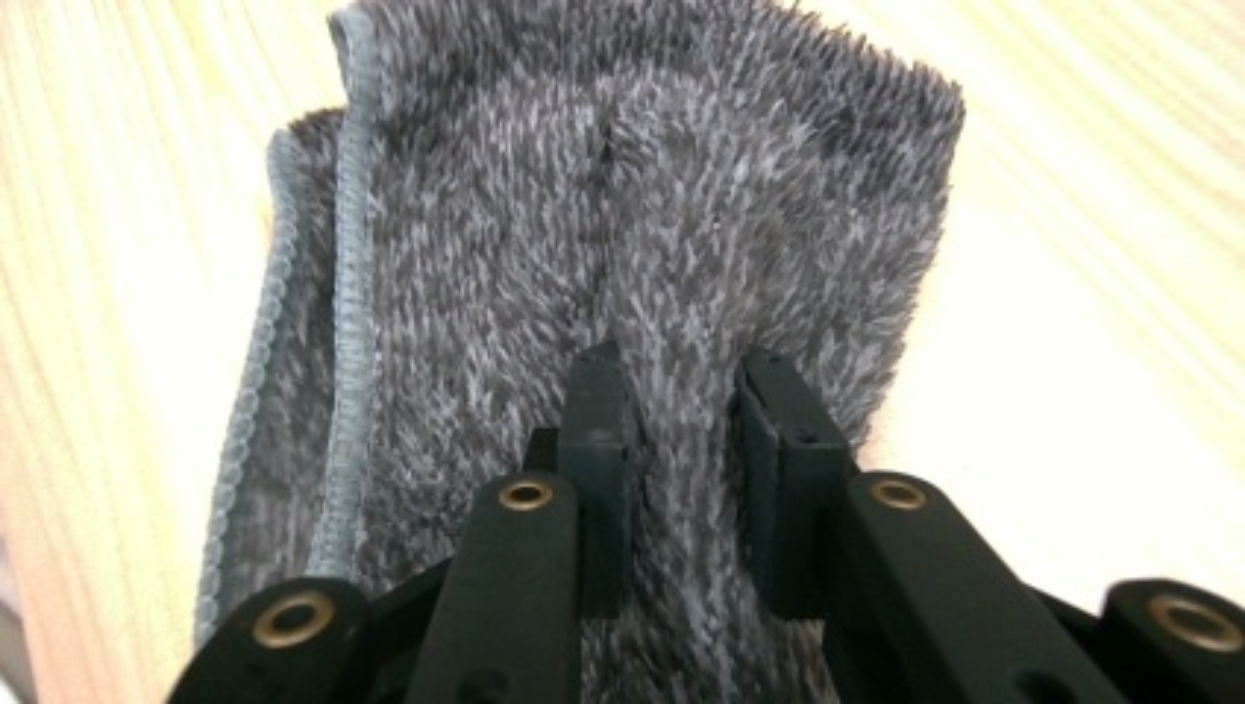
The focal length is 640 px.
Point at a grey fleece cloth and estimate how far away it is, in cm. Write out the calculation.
Pixel: (641, 174)
Endpoints: (267, 283), (881, 386)
Size in pixels = sqrt((881 - 267)^2 + (386 - 283)^2) = 623 px
Physical size: about 10.9 cm
Distance from the camera = focal length * physical size / size in pixels = 640 * 10.9 / 623 = 11.2 cm
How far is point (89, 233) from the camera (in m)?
0.146
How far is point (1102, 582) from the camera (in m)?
0.115
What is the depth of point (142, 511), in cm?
12.3
